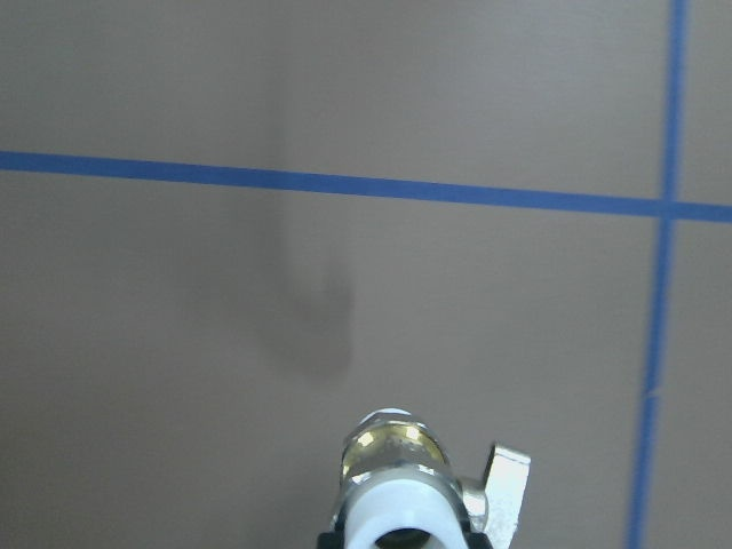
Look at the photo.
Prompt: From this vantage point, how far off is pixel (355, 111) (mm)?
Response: 292 millimetres

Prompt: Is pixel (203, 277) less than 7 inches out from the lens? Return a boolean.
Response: False

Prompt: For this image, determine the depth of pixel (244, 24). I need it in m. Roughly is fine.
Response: 0.29 metres

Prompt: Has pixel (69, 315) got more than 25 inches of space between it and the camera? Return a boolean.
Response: False

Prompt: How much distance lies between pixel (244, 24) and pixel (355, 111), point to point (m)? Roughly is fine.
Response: 0.08 metres

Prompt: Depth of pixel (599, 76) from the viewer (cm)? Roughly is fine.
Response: 30 centimetres

